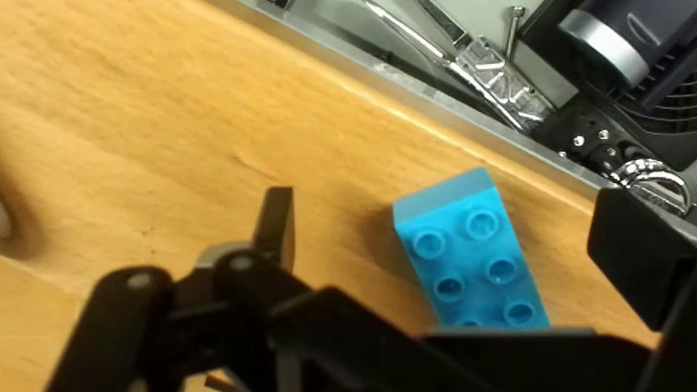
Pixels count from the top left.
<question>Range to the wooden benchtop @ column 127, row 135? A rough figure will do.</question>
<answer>0.20 m or so.</answer>
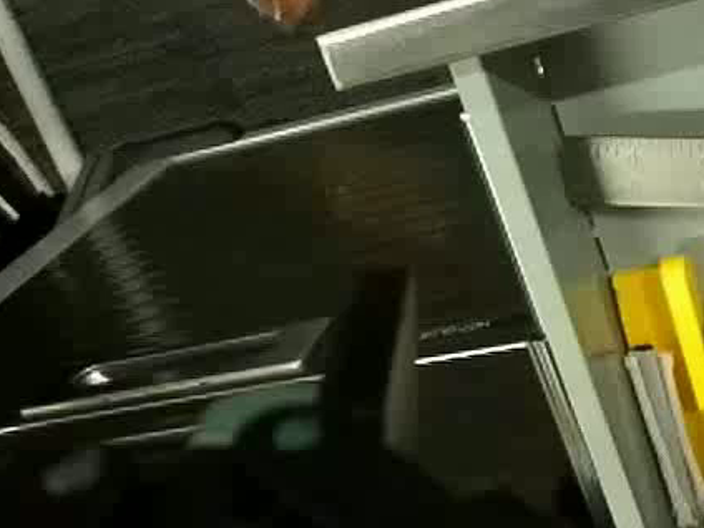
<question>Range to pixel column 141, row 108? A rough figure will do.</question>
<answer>1.45 m or so.</answer>
